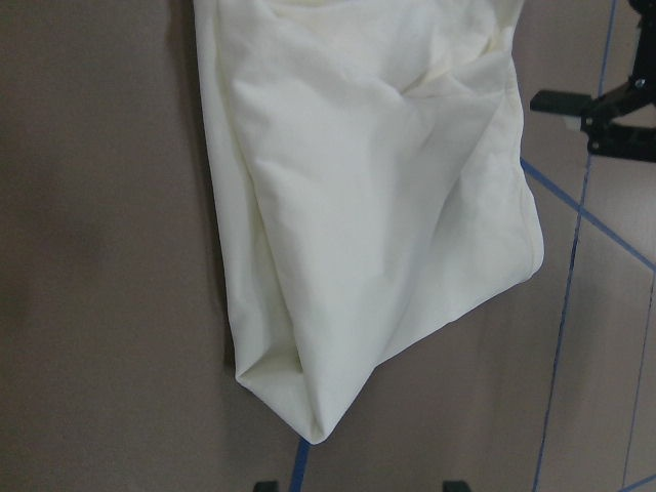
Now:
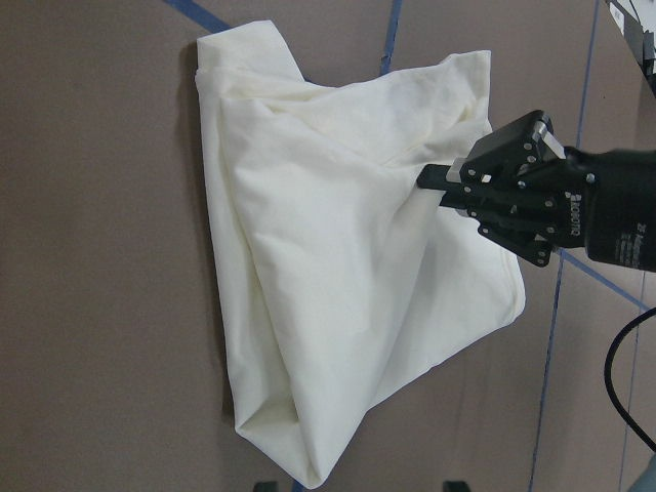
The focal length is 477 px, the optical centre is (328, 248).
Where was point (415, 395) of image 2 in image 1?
[428, 351]
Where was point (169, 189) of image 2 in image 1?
[160, 105]
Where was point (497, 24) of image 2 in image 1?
out of view
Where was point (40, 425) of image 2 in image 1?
[16, 366]
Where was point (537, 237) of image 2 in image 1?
moved
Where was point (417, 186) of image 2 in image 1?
moved
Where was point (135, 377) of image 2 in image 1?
[125, 317]
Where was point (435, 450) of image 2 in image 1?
[447, 409]
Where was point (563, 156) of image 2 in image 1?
moved
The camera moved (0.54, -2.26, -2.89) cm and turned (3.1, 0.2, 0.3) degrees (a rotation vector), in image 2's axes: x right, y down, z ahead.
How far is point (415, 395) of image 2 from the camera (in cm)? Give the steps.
Same point in image 1: (428, 351)
Lens distortion: small
Corrected for the turn = (428, 351) rotated by (-3.1, -0.2, -0.3) degrees = (428, 378)
Parallax in y = 378 − 395 = -17 px
Pixels from centre = 378 − 248 = 130 px
Depth = (focal length × move down − pixels from centre × move ahead) ÷ parallax = (477 × (-2.26) − 130 × (-2.89)) ÷ (-17) = (-1078.02 − (-375.7)) ÷ (-17) = -702.32 ÷ (-17) = 41.3 cm
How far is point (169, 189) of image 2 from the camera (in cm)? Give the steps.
Same point in image 1: (160, 105)
Lens distortion: small
Corrected for the turn = (160, 105) rotated by (-3.1, -0.2, -0.3) degrees = (160, 133)
Parallax in y = 133 − 189 = -56 px
Pixels from centre = 133 − 248 = -115 px
Depth = (focal length × move down − pixels from centre × move ahead) ÷ parallax = (477 × (-2.26) − (-115) × (-2.89)) ÷ (-56) = (-1078.02 − 332.35) ÷ (-56) = -1410.37 ÷ (-56) = 25.2 cm
